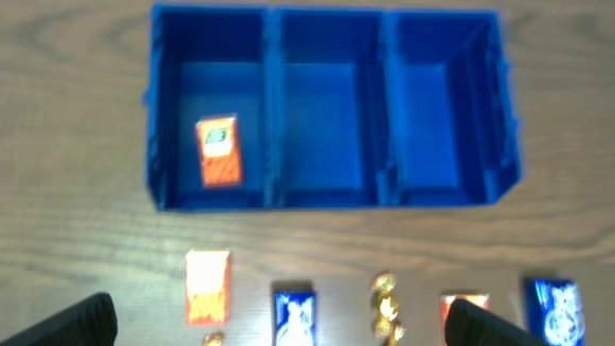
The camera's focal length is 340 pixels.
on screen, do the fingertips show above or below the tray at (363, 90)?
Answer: below
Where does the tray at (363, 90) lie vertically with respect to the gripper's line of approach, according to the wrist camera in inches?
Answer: 0.5 inches up
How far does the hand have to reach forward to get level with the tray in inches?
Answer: 11.1 inches
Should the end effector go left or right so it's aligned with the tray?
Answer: right
